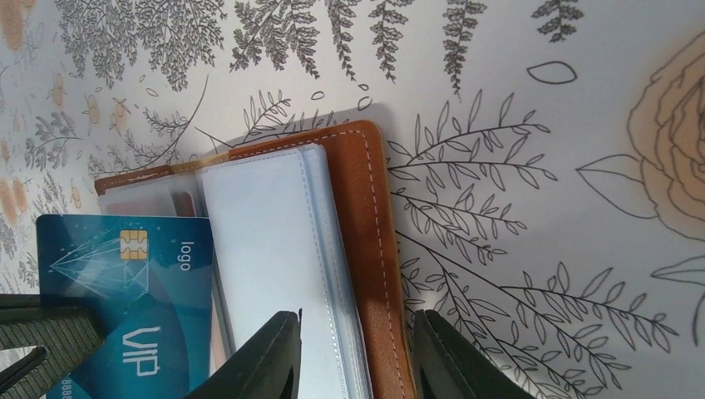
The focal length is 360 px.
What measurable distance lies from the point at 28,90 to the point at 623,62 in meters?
0.324

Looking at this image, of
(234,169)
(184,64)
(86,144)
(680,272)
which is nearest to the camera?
(680,272)

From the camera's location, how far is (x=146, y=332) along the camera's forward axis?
0.131 metres

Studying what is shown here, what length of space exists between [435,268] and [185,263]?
0.092 metres

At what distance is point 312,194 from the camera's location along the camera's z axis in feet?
0.332

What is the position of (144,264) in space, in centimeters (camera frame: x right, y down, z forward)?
(-7.5, 2.2, 12.6)

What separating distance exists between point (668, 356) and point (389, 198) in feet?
0.220

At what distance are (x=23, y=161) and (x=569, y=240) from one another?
0.360 metres

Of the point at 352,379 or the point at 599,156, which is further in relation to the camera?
the point at 352,379

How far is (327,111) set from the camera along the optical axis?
106mm

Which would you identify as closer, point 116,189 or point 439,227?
point 439,227

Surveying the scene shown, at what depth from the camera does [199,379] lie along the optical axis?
14.2 centimetres

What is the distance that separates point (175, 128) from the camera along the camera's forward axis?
5.97 inches

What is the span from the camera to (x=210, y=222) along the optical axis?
0.132m

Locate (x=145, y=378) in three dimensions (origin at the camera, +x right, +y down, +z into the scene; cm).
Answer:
(-8.0, 6.7, 13.4)

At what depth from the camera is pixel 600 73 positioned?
6.9cm

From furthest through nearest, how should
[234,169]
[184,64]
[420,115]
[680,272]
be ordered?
[184,64]
[234,169]
[420,115]
[680,272]

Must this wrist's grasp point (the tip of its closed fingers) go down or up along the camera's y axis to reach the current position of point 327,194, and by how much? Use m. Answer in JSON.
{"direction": "up", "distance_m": 0.036}

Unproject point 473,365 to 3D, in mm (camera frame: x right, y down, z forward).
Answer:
(21, 29, 62)

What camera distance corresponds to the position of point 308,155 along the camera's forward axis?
100 millimetres

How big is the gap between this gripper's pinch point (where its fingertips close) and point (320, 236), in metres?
0.028

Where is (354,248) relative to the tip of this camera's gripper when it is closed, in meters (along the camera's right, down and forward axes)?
(-0.002, -0.021, 0.004)

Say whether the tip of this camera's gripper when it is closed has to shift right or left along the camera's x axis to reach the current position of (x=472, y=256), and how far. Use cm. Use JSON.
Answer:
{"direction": "right", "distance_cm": 2.8}

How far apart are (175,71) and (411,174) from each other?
0.363 ft

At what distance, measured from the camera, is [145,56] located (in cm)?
15.4

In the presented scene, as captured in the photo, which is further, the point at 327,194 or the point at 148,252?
the point at 148,252

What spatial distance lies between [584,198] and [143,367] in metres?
0.154
